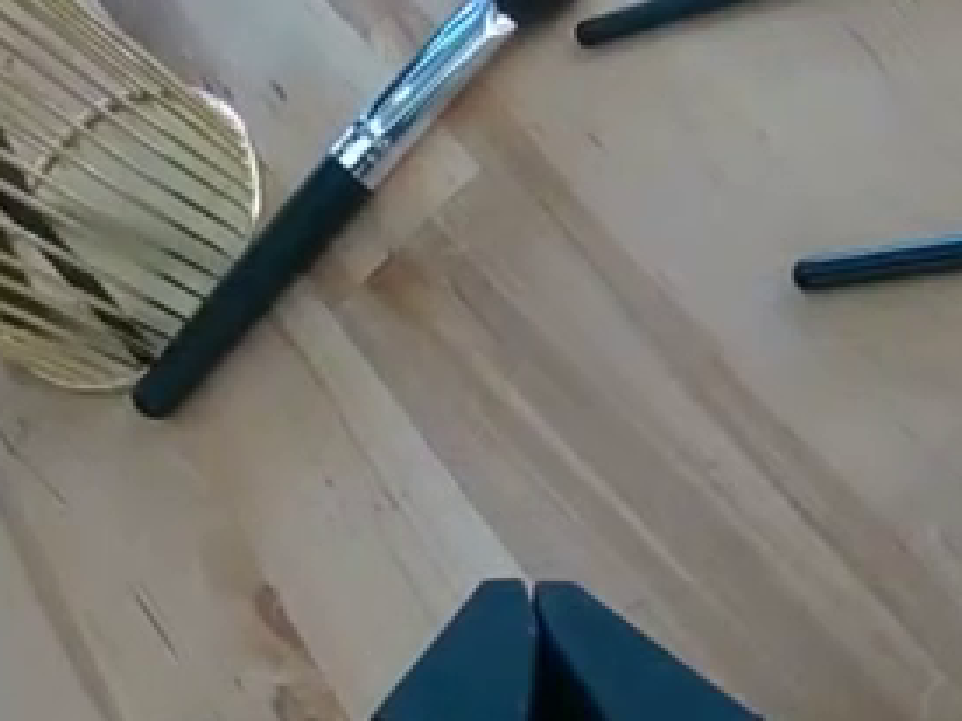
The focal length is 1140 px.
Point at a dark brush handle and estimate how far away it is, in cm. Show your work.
Position in the image: (327, 201)
Edge pixels: (141, 411), (352, 173)
Apparent size = sqrt((352 - 141)**2 + (411 - 173)**2) = 318 px
Actual size ~ 6.9 cm
Depth = focal length * actual size / apparent size = 1140 * 6.9 / 318 = 24.7 cm
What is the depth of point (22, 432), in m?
0.274
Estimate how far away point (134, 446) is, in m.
0.258
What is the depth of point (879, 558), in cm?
18.4
